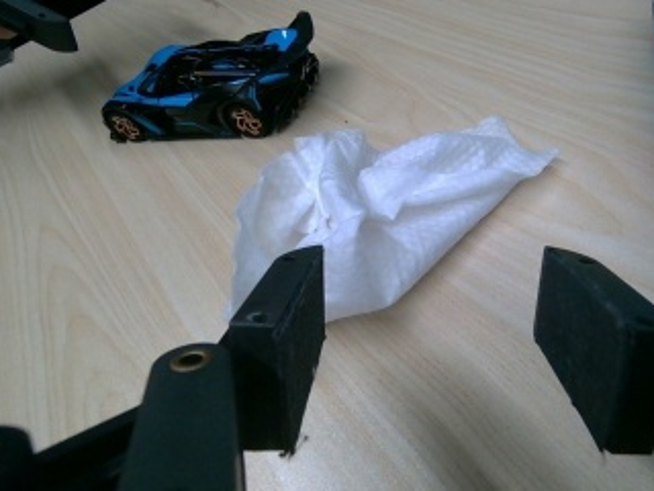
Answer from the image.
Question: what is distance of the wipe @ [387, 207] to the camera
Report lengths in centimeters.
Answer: approximately 16cm

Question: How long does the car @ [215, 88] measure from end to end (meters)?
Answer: approximately 0.13m

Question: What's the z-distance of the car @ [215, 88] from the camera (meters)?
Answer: approximately 0.23m

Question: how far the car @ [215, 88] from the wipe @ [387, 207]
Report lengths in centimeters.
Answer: approximately 13cm

